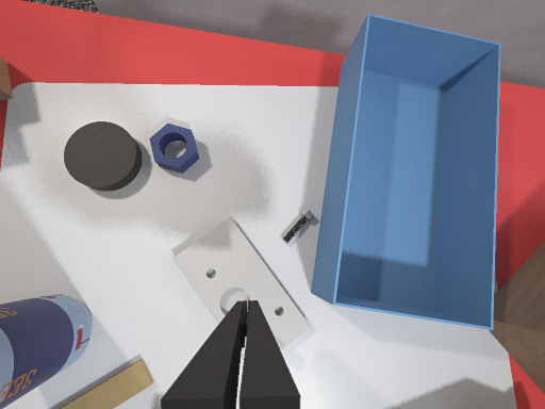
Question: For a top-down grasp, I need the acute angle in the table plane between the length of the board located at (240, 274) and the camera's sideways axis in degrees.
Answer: 53 degrees

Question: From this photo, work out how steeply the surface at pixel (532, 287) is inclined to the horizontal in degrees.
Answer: 90 degrees

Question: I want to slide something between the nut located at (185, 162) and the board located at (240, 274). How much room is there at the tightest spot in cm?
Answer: 5 centimeters

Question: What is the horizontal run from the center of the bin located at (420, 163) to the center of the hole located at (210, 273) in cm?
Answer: 16 centimeters

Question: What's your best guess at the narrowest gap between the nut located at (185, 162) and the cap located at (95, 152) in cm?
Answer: 1 centimeter

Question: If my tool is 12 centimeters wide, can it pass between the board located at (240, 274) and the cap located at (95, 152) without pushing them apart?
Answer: nope

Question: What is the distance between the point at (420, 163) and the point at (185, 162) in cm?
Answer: 20 centimeters

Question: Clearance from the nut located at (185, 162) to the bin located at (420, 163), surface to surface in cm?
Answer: 11 centimeters

